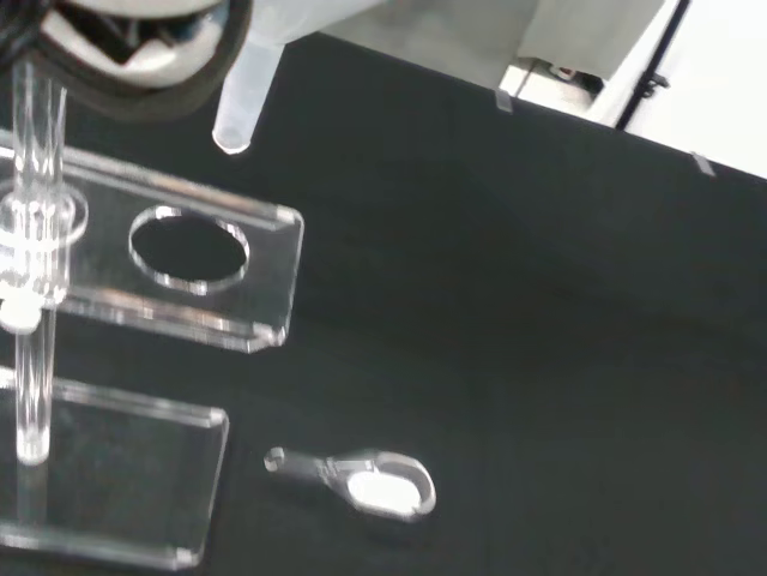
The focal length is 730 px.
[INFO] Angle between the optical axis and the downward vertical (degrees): 48
